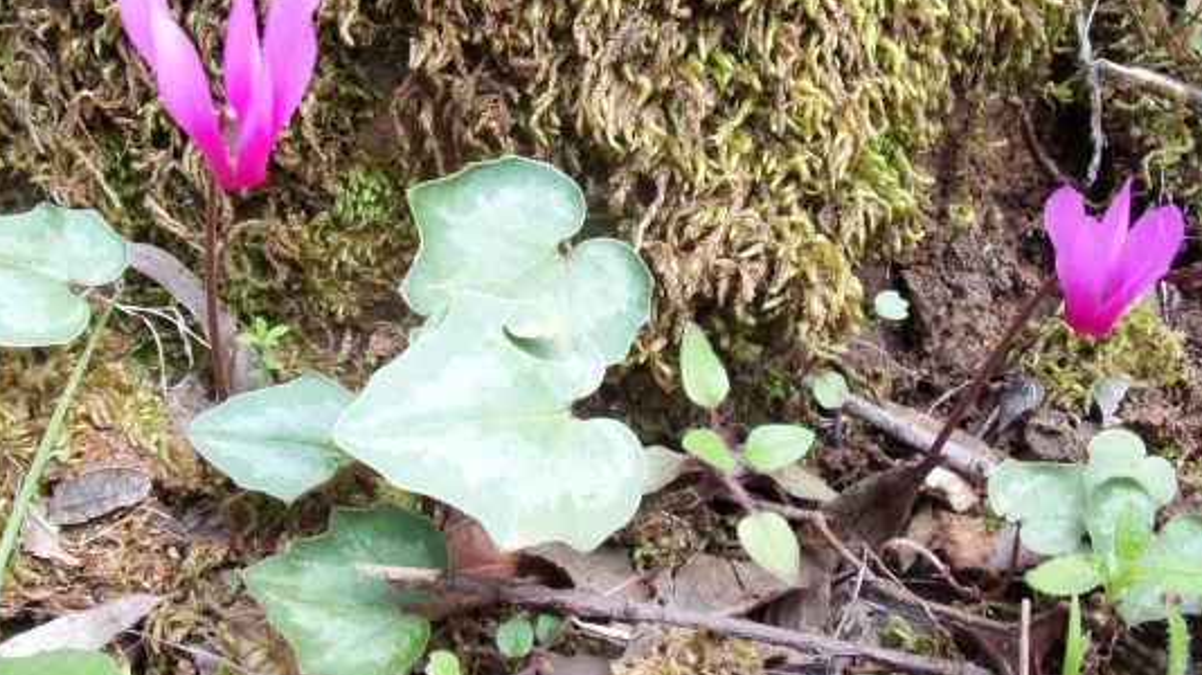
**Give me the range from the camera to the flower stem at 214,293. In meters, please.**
0.200 m from the camera.

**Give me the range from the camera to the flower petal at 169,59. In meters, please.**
0.178 m from the camera.

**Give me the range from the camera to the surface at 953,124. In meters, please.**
0.254 m from the camera.

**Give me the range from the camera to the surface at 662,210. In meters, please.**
0.226 m from the camera.

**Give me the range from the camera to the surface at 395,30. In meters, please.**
0.229 m from the camera.

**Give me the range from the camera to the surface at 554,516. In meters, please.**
0.185 m from the camera.

